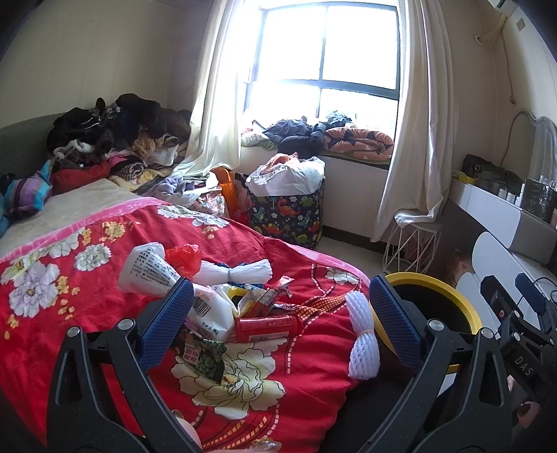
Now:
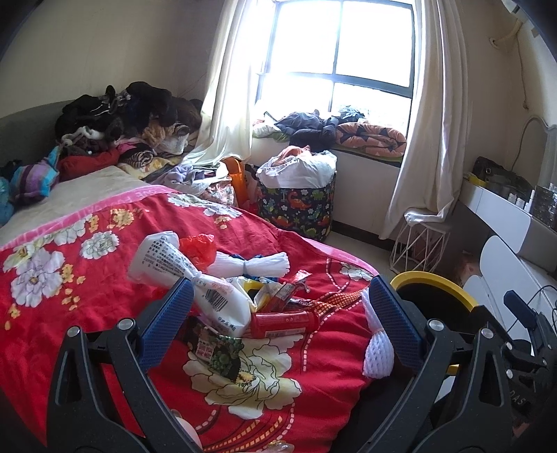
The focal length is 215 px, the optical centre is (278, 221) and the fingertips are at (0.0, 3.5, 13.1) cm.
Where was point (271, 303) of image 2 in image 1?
[255, 308]
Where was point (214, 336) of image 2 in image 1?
[199, 340]
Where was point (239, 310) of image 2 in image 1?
[222, 316]
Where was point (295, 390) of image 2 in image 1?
[278, 391]
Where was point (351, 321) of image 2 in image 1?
[335, 324]
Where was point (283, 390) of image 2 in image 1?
[266, 392]
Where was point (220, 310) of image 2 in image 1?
[203, 315]
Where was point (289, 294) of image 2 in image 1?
[272, 300]
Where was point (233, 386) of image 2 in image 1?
[218, 387]
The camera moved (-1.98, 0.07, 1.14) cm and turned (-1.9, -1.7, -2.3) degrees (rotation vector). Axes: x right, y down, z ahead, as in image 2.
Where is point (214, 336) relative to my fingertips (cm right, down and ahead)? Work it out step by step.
Same point in image 1: (199, 340)
Lens distortion: too large to triangulate
Estimated depth ≈ 19.8 cm
Right of the camera ≈ -6.8 cm
Down from the camera ≈ 12.2 cm
From the fingertips = (right, down, depth) − fingertips = (-6.8, 12.2, 19.8) − (0.0, 3.5, 13.1) = (-6.8, 8.7, 6.7) cm
Between the fingers? no
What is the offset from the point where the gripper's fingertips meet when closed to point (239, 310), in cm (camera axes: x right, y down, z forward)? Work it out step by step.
Same point in image 1: (222, 316)
Lens distortion: too large to triangulate
Estimated depth ≈ 22.8 cm
Right of the camera ≈ -4.4 cm
Down from the camera ≈ 10.2 cm
From the fingertips = (right, down, depth) − fingertips = (-4.4, 10.2, 22.8) − (0.0, 3.5, 13.1) = (-4.4, 6.7, 9.7) cm
Between the fingers? no
